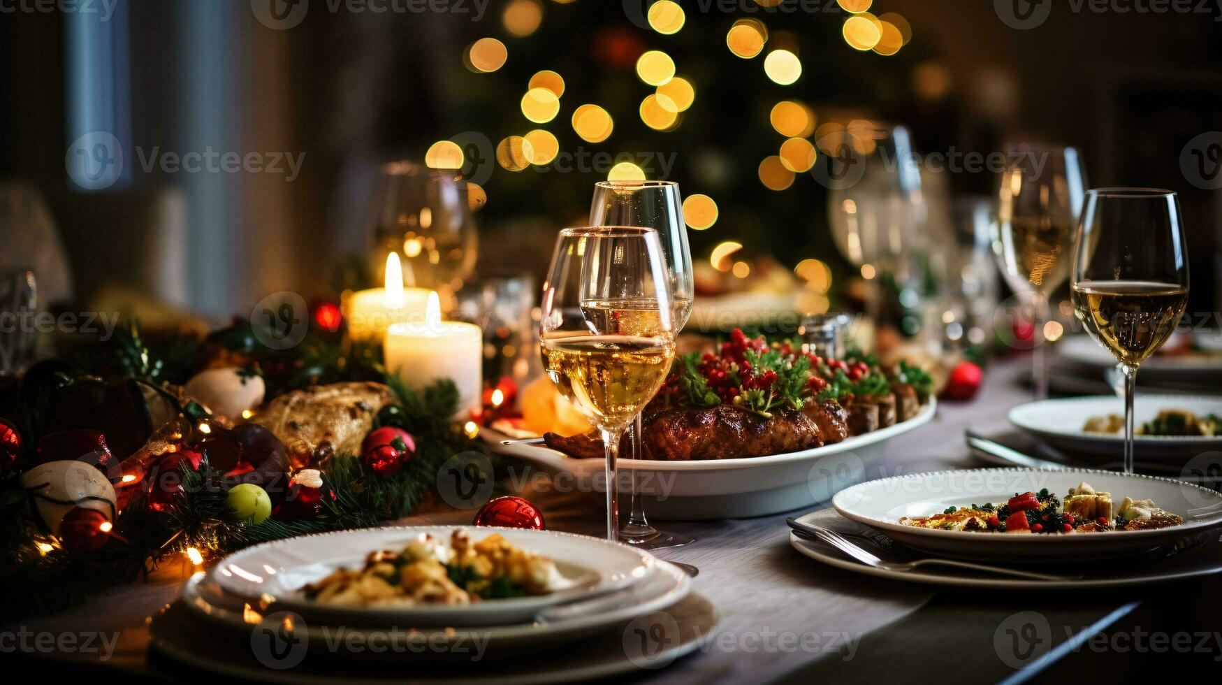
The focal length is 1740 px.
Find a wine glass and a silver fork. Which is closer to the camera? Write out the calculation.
Wine glass: pixel (682, 288), depth ~ 113.6 cm
Silver fork: pixel (914, 564), depth ~ 98.0 cm
Compare the depths: 98.0 < 113.6
Answer: silver fork
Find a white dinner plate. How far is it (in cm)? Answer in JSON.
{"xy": [353, 548], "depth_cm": 94.4}
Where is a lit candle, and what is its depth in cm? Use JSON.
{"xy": [438, 354], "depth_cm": 130.0}
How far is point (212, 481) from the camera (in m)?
1.06
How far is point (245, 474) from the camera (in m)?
1.08
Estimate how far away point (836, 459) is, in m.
1.17
